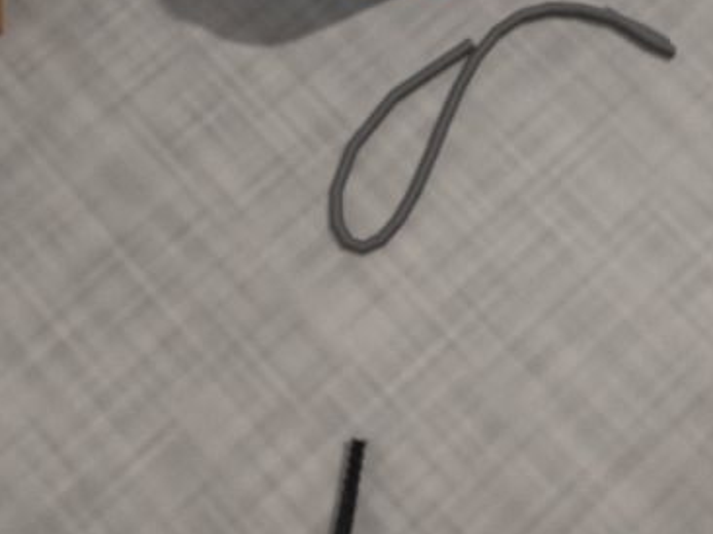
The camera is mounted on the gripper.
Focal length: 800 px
- Length of the straight line joining the spot at (530,0) and the bolt at (345,517), in cm? Number only.
= 18.9
- Estimate the real-world distance between the spot at (560,289) and the spot at (708,295). (Unit: cm) Number only.
= 4.9
- the depth at the bolt at (345,517), in cm? Number only.
= 24.4
- In this picture, how far from the camera is the spot at (530,0), in cm? Number only.
= 28.5
- If I'm looking through this camera, how far away is the spot at (560,289), in cm? Number only.
= 26.3
- Along the viewing direction, how far away is the spot at (195,482), in cm? Number only.
= 25.6
